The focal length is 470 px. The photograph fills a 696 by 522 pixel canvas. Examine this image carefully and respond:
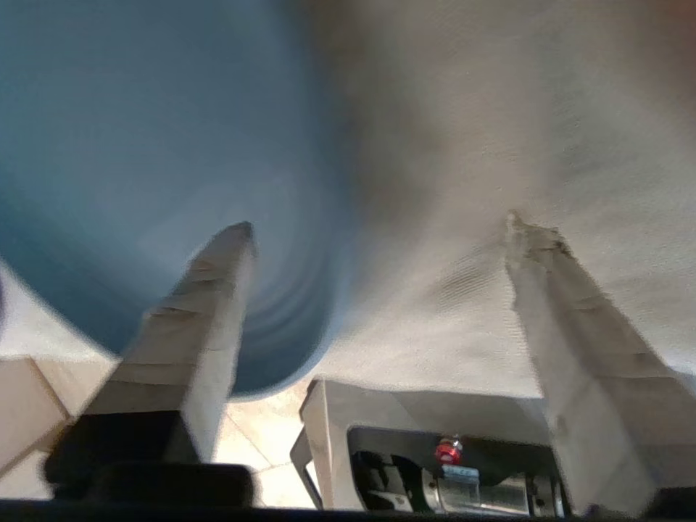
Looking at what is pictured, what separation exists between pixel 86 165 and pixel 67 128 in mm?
15

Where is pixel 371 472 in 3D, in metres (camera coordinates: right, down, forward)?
(0.030, 0.270, 0.592)

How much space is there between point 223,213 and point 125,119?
4.6cm

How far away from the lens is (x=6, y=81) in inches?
6.39

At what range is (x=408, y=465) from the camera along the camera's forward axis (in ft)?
1.821

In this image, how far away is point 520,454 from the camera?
1.526ft

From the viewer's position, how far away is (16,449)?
4.959 feet

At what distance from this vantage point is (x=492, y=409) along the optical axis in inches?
17.72

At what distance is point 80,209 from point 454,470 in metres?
0.475

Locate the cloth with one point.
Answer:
(531, 144)

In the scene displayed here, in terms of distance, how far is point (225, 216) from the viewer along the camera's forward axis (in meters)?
0.169

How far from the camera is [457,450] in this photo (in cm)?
49.5

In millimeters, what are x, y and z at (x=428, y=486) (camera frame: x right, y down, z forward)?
(97, 273, 562)

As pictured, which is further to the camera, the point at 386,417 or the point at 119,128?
the point at 386,417

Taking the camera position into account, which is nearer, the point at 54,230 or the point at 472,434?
the point at 54,230

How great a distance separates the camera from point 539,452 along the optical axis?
452 mm

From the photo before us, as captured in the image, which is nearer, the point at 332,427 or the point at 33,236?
the point at 33,236

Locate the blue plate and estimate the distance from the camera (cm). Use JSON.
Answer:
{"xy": [96, 144], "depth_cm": 17.2}

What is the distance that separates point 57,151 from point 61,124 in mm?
12
